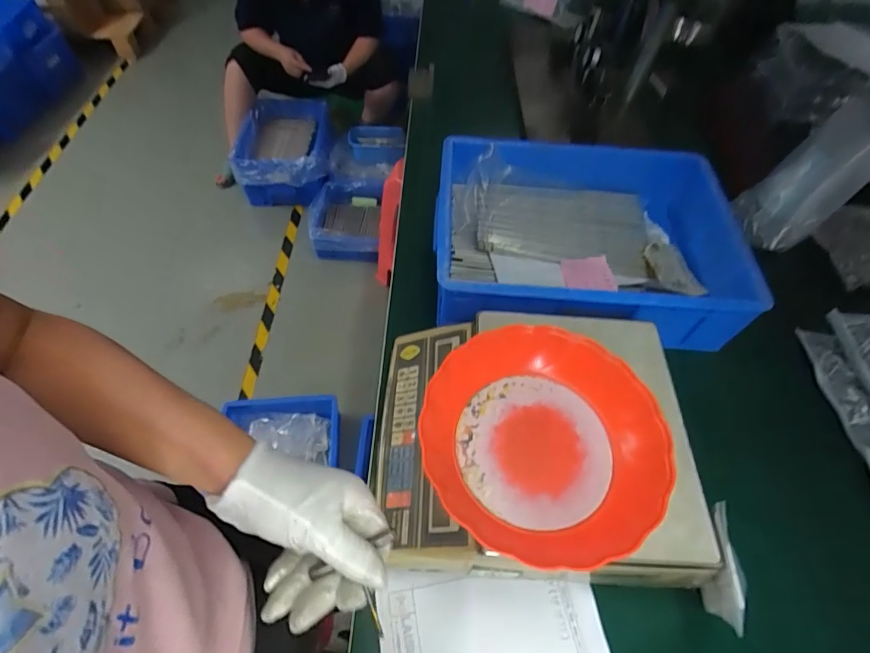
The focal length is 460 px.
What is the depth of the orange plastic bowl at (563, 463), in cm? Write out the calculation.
Opposite edges: (419, 443), (673, 443)
Real span ~ 23.3 cm
Span in the image = 673 - 419 = 254 px
Depth = focal length * real span / span in the image = 460 * 23.3 / 254 = 42.2 cm
